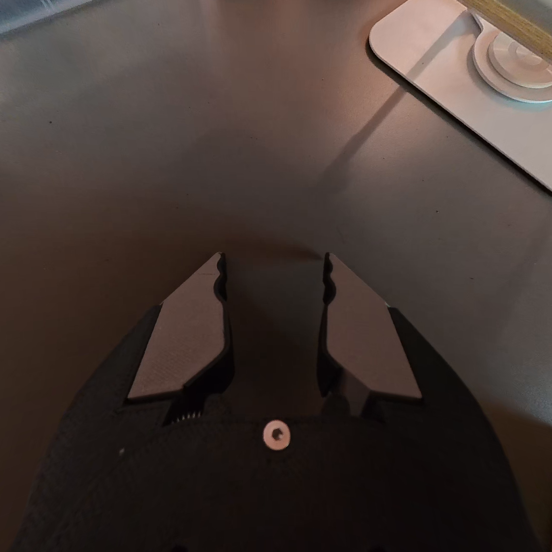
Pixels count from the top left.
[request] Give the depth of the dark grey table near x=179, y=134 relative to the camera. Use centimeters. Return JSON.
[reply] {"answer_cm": 17.5}
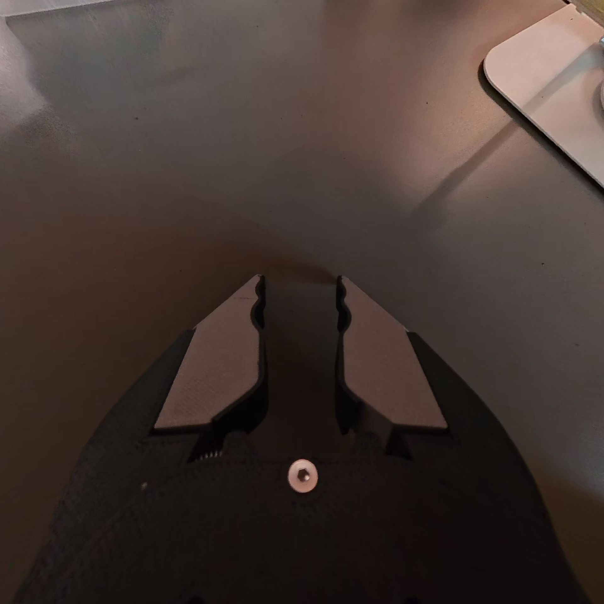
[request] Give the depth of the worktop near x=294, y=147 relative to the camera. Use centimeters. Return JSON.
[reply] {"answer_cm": 17.9}
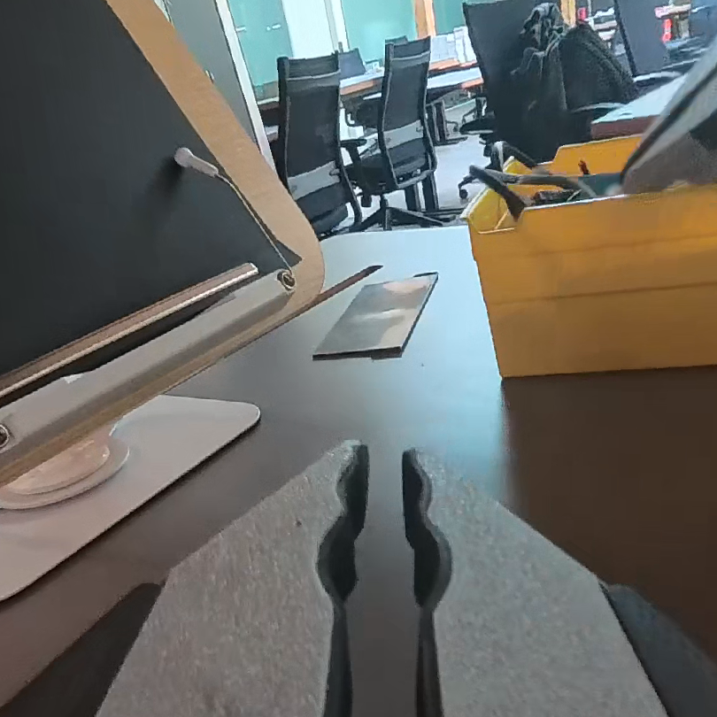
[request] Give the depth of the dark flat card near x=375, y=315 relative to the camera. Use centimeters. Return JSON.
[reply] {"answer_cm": 63.9}
